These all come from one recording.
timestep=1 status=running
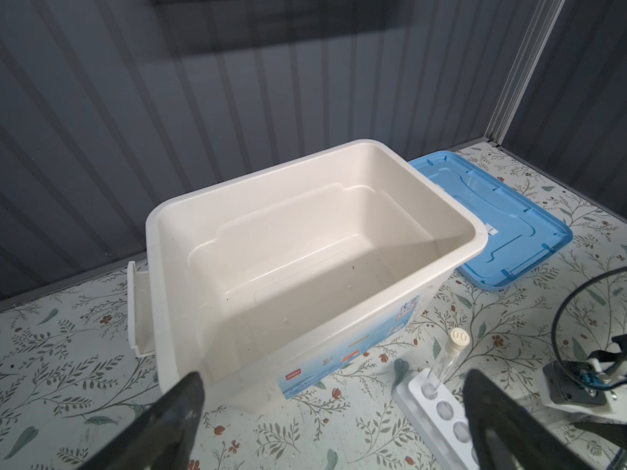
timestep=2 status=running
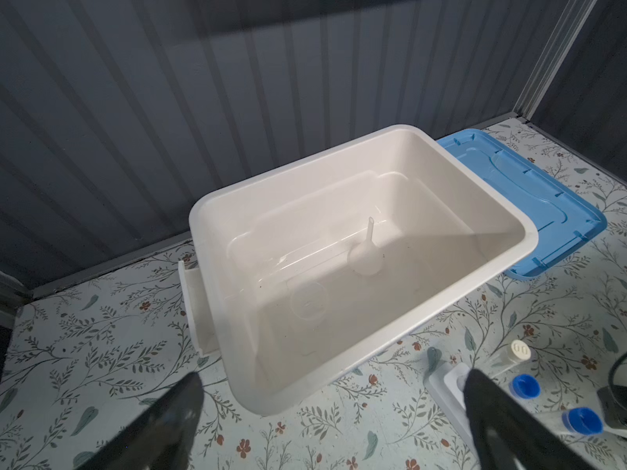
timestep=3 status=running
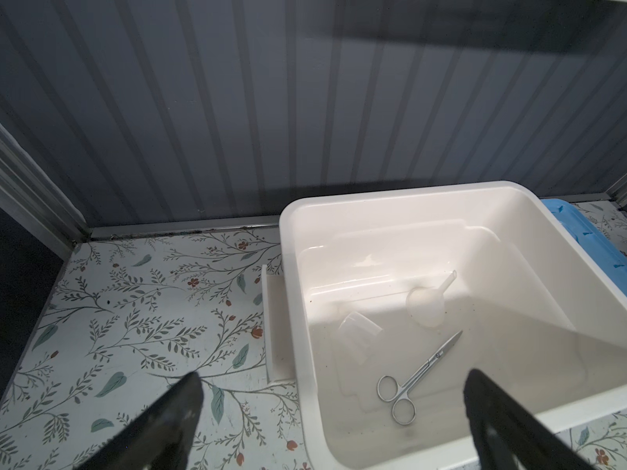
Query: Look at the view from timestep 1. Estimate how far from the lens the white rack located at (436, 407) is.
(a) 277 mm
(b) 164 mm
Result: a
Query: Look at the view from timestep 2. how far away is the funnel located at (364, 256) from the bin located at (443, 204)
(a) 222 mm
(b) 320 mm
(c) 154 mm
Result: c
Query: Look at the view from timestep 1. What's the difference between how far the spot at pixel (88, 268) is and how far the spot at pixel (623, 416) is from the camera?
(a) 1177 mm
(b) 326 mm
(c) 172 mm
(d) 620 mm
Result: b
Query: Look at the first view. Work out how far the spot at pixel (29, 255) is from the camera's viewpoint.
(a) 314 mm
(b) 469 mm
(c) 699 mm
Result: b
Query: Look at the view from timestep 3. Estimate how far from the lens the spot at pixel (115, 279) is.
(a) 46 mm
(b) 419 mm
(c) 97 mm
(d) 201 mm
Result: b
